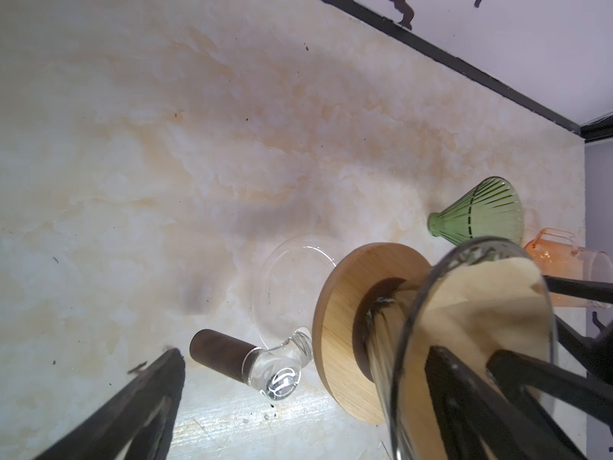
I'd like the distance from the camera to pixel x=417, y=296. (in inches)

The depth is 3.7in.

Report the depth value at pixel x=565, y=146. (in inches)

Pixel x=565, y=146 sits about 20.3in away.

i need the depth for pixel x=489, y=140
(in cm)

Maybe 40.8cm.

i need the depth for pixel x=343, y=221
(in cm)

Roughly 29.0cm.

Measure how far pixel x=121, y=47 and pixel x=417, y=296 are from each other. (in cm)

About 27.2cm apart.

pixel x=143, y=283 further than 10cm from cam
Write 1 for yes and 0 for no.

1

